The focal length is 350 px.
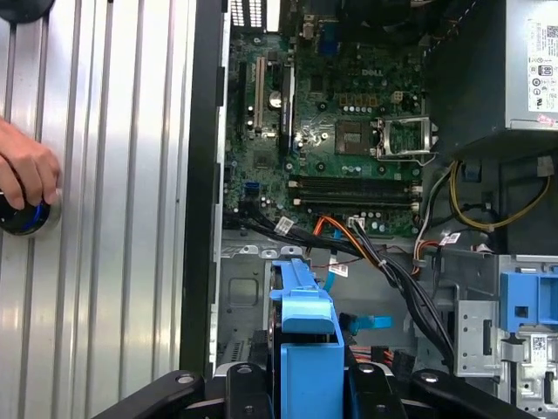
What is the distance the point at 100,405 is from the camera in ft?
1.376

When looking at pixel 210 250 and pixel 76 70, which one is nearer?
pixel 210 250

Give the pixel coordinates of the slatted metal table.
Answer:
(114, 175)

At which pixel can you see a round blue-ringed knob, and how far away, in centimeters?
(25,219), 38.7 centimeters

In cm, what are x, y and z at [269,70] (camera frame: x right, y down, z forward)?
(-0.9, -17.5, 42.1)

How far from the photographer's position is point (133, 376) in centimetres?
42.3

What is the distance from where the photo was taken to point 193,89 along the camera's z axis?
0.262 metres

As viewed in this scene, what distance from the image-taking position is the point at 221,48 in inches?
10.56

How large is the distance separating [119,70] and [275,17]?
20.9cm

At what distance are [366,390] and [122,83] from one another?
1.514 ft

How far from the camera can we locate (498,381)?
0.279 m

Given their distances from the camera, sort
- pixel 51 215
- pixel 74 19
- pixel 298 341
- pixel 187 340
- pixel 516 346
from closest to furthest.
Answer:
pixel 298 341, pixel 187 340, pixel 516 346, pixel 51 215, pixel 74 19

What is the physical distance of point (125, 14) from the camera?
17.45 inches

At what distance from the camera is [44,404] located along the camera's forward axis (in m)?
0.417

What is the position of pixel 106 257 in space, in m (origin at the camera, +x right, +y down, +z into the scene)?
(-0.212, 0.055, 0.429)

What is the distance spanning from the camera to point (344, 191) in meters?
0.416

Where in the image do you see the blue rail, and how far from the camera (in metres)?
(305, 332), 0.113 metres

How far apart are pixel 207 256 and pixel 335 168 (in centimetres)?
22.3

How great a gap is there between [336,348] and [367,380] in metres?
0.013

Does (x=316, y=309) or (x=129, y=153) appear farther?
(x=129, y=153)
